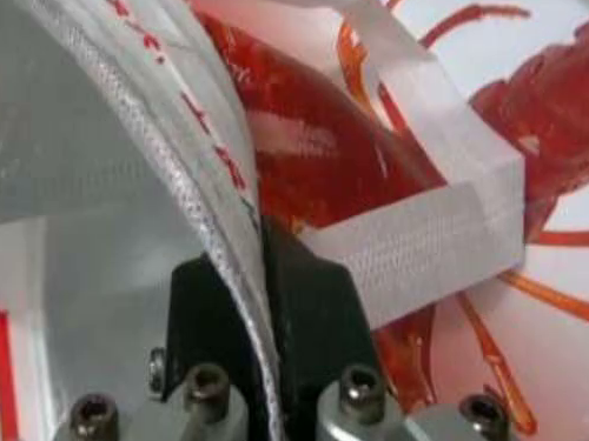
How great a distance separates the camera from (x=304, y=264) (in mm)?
122

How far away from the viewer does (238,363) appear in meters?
0.102

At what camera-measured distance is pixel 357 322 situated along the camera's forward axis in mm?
111

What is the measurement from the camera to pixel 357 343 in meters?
0.107
